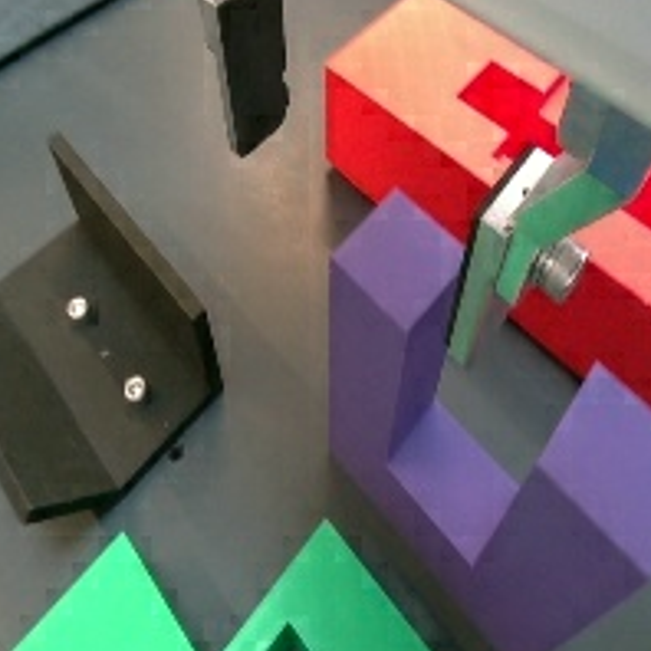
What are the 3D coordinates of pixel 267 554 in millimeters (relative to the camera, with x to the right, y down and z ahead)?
(-24, 71, 211)

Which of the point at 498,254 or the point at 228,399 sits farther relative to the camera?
the point at 228,399

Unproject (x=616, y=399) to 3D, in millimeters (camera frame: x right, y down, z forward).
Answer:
(74, 14, 129)

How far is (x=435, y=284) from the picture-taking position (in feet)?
0.478

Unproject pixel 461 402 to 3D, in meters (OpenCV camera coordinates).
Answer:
(0.064, 0.027, 0.242)

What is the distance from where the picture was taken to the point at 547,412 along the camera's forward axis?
0.785 feet

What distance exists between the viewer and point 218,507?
220 millimetres

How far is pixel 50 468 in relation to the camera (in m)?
0.200

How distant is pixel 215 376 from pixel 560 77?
0.210 meters

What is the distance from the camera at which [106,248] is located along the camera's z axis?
25.9 cm

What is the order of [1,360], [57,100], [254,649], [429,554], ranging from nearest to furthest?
[254,649], [429,554], [1,360], [57,100]

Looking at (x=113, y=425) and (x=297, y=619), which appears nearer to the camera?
(x=297, y=619)

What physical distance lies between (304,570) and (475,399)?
0.107 metres

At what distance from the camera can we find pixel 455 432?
197mm

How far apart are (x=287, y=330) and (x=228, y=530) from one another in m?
0.080

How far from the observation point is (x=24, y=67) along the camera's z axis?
36.0cm

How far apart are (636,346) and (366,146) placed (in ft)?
0.486

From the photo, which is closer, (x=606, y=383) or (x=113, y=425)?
(x=606, y=383)

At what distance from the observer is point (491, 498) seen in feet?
0.609

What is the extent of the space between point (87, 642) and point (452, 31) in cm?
27.5

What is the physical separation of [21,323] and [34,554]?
3.51 inches

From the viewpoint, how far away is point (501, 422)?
0.237m

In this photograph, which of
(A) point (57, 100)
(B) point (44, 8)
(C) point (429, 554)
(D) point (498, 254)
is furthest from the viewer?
(B) point (44, 8)
